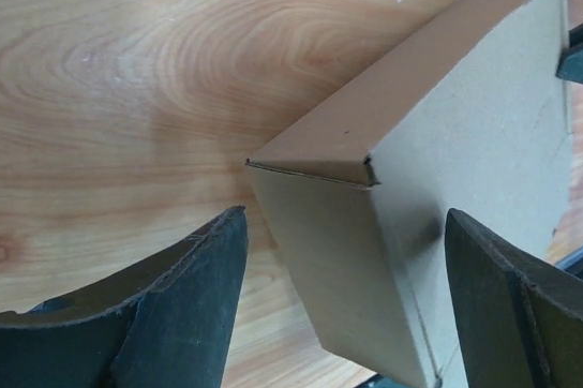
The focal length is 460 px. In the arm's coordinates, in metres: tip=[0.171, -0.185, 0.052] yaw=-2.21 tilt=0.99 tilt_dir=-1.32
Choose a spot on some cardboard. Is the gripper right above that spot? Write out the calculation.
Cardboard: pixel (439, 135)
Spot straight below the gripper: (344, 216)
Gap right in the picture ≈ 0.025 m
Gap up in the picture ≈ 0.026 m
Picture right, in the arm's axes = (cos(yaw), sin(yaw)) = (cos(-2.21), sin(-2.21)) = (-0.597, -0.803)
Picture up, in the arm's axes = (-sin(yaw), cos(yaw)) = (0.803, -0.597)
Move = gap right · picture right + gap up · picture up = 0.025 · (-0.597, -0.803) + 0.026 · (0.803, -0.597) = (0.006, -0.036) m
Goal = tip + move = (0.171, -0.185) + (0.006, -0.036) = (0.177, -0.221) m
Length of the move = √(0.006² + (-0.036)²) = 0.036 m
Lined up (within 0.02 m)? 0.036 ≥ 0.02, so no
